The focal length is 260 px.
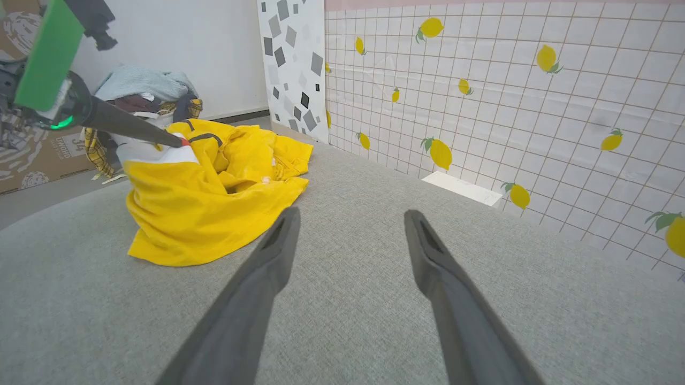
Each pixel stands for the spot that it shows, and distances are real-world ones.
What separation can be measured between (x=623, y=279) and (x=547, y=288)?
78 mm

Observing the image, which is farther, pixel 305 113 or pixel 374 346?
pixel 305 113

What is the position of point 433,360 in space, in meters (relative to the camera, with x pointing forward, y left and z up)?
(0.152, -0.053, -0.099)

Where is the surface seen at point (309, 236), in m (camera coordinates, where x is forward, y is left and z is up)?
(0.251, 0.031, -0.043)

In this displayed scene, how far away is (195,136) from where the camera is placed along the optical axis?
32.0 cm

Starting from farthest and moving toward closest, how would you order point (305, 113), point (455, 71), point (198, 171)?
1. point (305, 113)
2. point (455, 71)
3. point (198, 171)

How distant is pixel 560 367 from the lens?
146mm

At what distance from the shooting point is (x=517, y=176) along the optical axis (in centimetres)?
70.9

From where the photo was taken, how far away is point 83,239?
26.1 cm

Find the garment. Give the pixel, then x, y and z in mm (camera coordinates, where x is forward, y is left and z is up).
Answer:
[214,202], at (237, 114, -11)

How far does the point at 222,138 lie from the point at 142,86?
1117mm

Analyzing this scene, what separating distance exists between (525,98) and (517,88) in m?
0.03

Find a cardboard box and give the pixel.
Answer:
(31, 155)

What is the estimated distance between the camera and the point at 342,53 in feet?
3.32

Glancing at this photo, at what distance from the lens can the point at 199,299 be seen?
0.19 m

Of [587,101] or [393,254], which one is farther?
[587,101]

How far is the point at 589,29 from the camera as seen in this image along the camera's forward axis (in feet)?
1.68

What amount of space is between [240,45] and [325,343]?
1.94 m

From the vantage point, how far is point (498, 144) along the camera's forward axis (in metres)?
0.72
